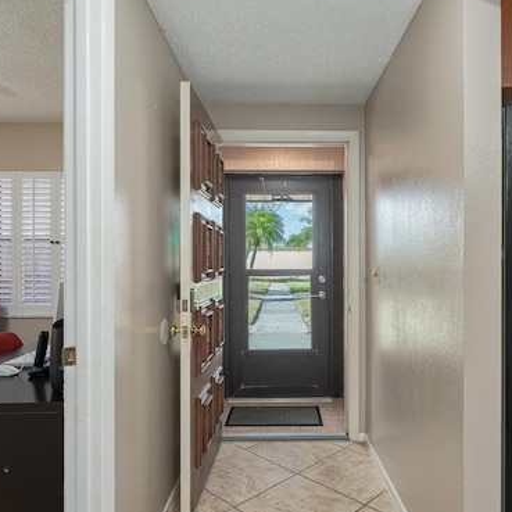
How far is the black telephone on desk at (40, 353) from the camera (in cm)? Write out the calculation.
Edges: (48, 331), (35, 379)
True span ≈ 21.2 cm
Span in the image = √((48 - 35)² + (379 - 331)²) = 50 px
Focal length ≈ 430 px
Depth = focal length · true span / span in the image = 430 · 21.2 / 50 = 182.3 cm
